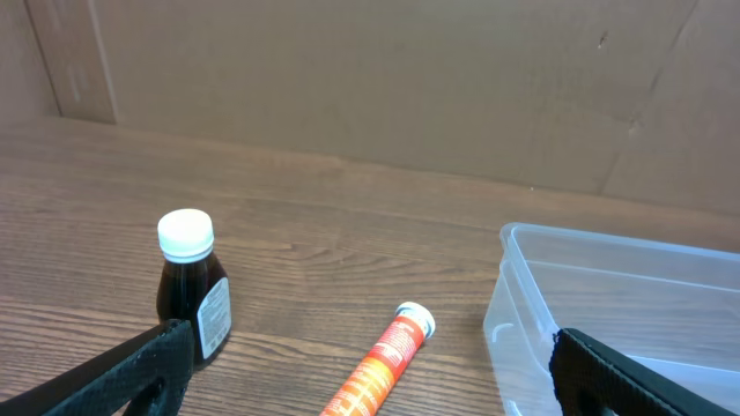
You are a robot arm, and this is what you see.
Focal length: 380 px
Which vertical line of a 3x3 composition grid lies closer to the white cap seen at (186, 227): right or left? left
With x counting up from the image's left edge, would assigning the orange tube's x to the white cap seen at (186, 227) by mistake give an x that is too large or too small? too large
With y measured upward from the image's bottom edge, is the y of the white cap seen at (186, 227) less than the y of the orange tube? no
